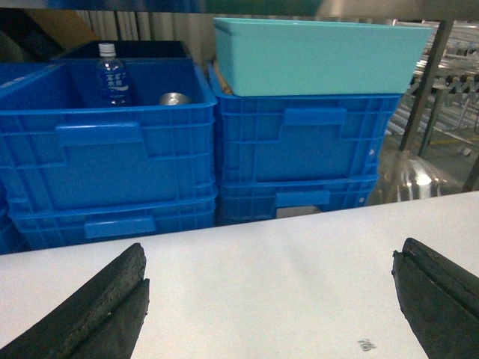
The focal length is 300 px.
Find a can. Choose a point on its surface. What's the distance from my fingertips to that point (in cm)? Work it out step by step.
Where the fingertips would meet: at (272, 255), depth ≈ 10.0 cm
Can: at (174, 98), depth ≈ 60.9 cm
Forward = object depth - fingertip depth = 60.9 - 10.0 = 50.9 cm
Right of the fingertips ≈ -15.4 cm
Down from the fingertips ≈ -20.2 cm
Straight-line distance = √(forward² + right² + down²) = √(50.9² + (-15.4)² + (-20.2)²) = 56.9 cm
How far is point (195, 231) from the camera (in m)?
0.504
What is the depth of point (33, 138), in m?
0.393
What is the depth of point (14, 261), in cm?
44.1
